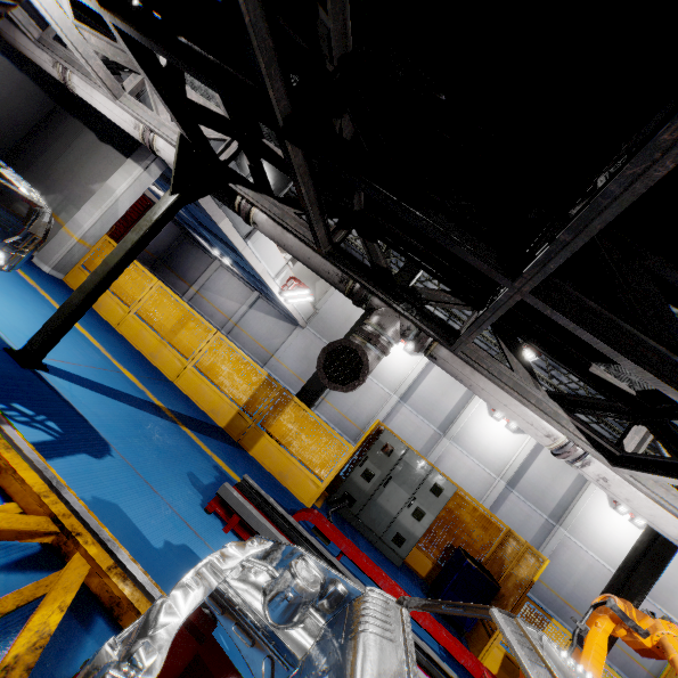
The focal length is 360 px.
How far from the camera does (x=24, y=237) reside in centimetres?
374

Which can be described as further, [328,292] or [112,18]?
[328,292]

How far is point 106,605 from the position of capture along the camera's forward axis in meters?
2.49

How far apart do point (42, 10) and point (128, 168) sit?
16.1 ft

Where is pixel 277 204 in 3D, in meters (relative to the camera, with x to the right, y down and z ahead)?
(-0.79, -1.74, 4.77)

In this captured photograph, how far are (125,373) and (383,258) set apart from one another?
5175 millimetres

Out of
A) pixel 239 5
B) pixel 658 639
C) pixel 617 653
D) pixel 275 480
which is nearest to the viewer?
pixel 239 5

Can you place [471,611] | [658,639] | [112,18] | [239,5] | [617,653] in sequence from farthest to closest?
[617,653], [658,639], [112,18], [471,611], [239,5]

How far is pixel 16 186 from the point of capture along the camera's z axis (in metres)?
3.58

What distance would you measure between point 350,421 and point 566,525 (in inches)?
544

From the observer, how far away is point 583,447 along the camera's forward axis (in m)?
3.78

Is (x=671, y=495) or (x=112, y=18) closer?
(x=112, y=18)

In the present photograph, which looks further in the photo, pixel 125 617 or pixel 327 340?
pixel 327 340

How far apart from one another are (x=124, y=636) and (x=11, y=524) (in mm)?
1369

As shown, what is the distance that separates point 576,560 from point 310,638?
25.0m

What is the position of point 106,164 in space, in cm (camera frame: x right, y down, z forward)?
(-587, -441, 939)

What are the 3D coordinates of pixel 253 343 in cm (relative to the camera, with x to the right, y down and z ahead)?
(-595, 33, 2556)

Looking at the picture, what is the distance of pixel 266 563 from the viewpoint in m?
2.79

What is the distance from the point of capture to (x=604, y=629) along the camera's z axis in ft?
12.5

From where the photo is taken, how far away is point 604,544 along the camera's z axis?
20.4 metres

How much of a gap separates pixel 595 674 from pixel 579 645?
0.24 meters

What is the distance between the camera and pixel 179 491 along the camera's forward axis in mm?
4513

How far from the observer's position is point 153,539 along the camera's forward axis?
3.48 metres
